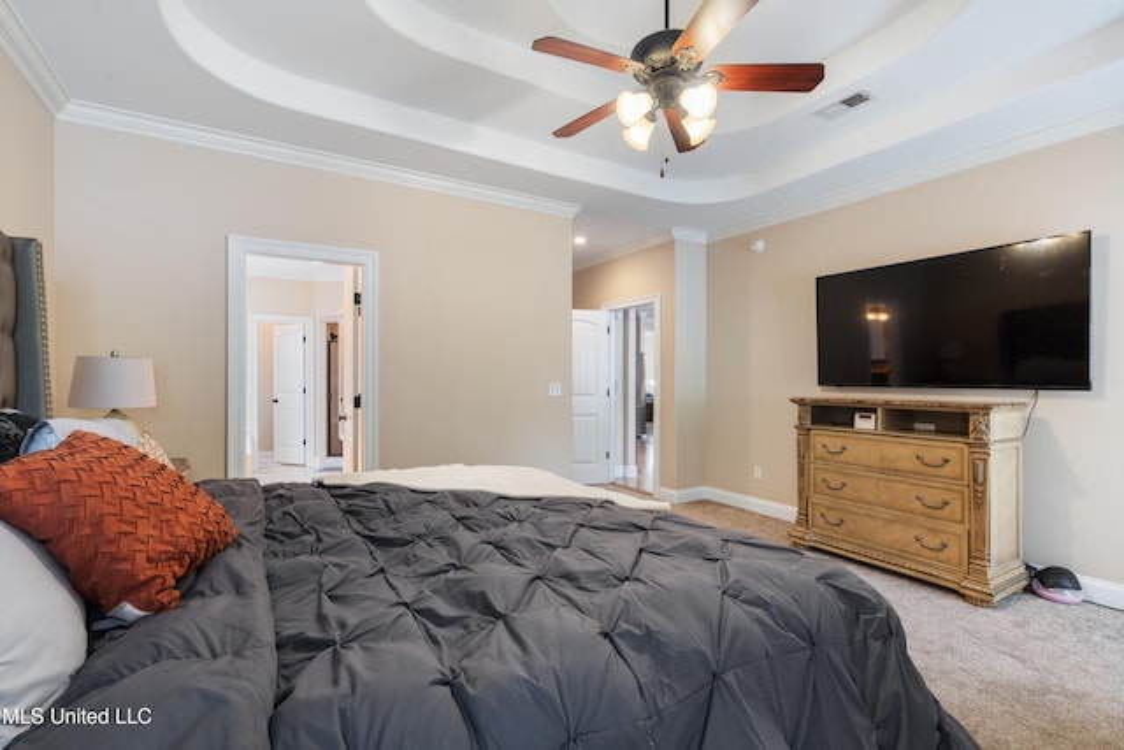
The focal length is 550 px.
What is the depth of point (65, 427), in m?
1.313
